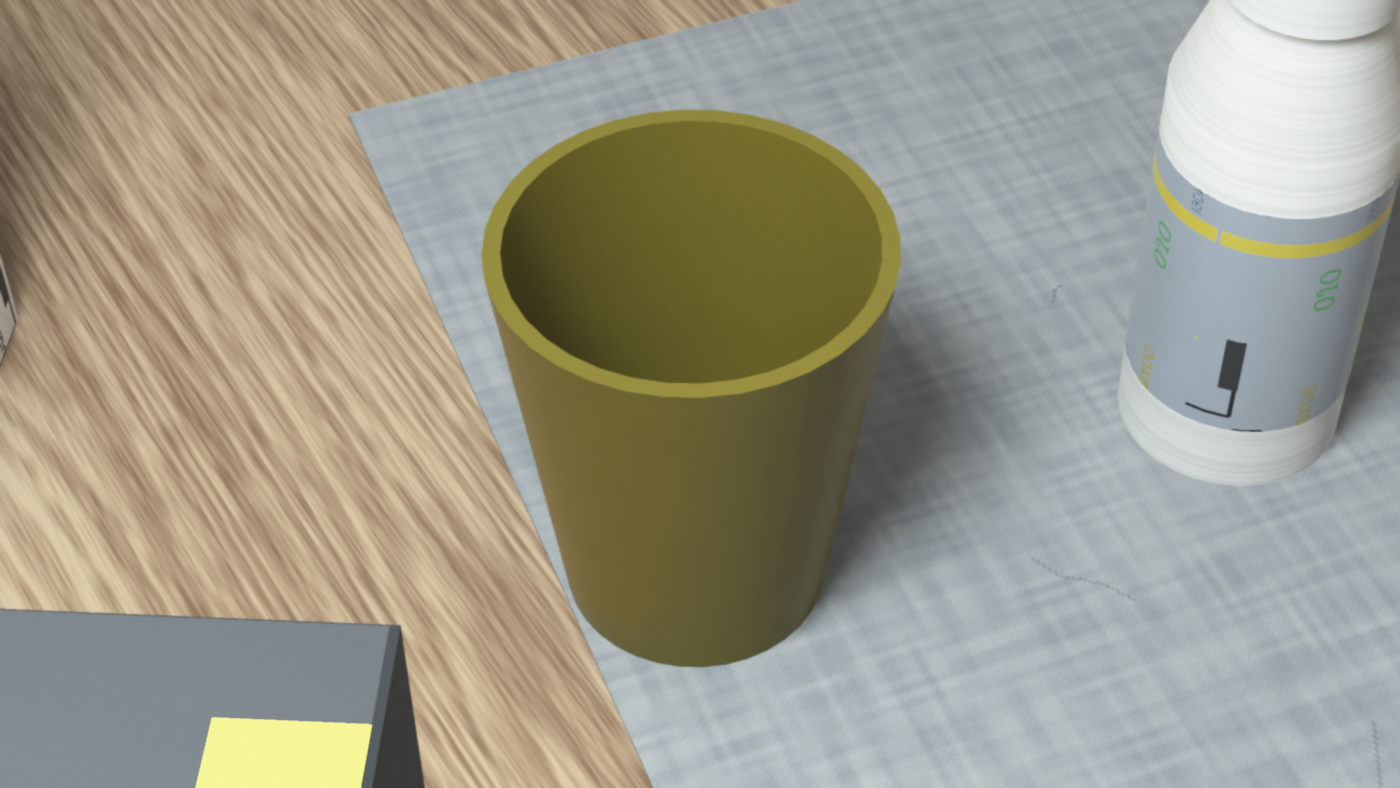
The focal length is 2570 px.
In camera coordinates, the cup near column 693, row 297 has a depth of 0.459 m.
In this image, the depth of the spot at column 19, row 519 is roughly 0.482 m.
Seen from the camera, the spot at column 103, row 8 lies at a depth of 0.588 m.
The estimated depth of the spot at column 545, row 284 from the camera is 0.438 m.
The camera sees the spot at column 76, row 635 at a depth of 0.222 m.
